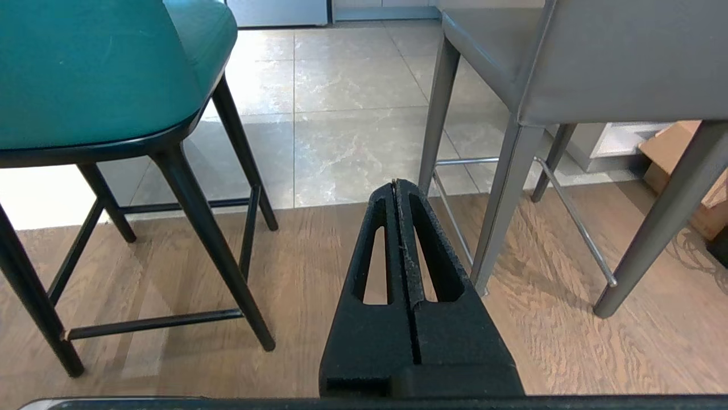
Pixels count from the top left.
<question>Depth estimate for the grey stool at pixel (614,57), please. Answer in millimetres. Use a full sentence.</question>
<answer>The distance from the camera to the grey stool at pixel (614,57) is 448 millimetres.</answer>
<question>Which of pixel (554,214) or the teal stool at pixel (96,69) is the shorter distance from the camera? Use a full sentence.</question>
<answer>Comparing pixel (554,214) with the teal stool at pixel (96,69), the nearer to the camera is the teal stool at pixel (96,69).</answer>
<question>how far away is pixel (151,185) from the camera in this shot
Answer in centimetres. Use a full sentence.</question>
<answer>From the lens, pixel (151,185) is about 120.6 centimetres away.</answer>
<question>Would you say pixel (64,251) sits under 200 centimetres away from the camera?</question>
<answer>Yes.</answer>
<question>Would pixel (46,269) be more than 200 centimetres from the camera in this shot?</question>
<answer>No.</answer>
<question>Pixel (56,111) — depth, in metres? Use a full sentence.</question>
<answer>The estimated depth of pixel (56,111) from the camera is 0.372 metres.</answer>
